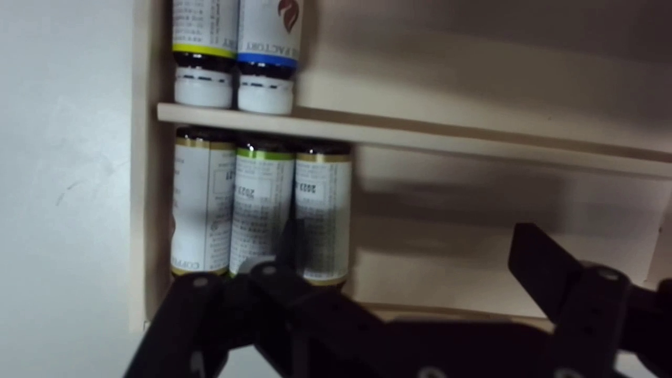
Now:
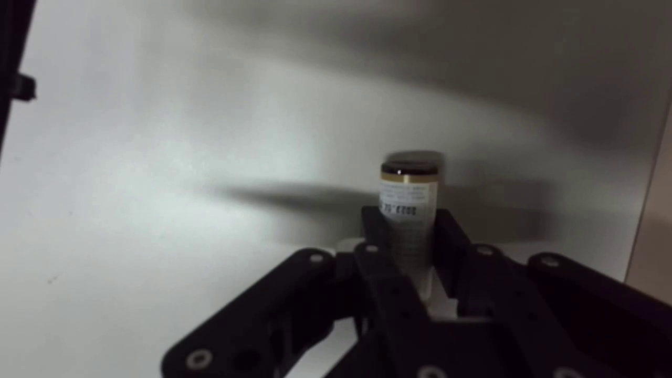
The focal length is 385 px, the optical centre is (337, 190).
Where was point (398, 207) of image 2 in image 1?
moved
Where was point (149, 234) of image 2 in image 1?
out of view
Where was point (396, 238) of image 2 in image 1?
moved
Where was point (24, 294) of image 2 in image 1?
out of view
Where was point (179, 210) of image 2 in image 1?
out of view
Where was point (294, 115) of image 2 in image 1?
out of view
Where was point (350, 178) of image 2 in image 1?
out of view
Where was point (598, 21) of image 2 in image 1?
out of view
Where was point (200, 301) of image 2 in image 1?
out of view
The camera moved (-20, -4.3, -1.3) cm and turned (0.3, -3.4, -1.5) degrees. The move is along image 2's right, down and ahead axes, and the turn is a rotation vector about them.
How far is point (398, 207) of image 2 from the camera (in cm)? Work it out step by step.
Match in image 1: it moved, so can't triangulate
Estimated depth ≈ 15.9 cm
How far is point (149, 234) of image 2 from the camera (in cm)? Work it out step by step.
Match in image 1: out of view, so can't triangulate
Estimated depth ≈ 17.4 cm
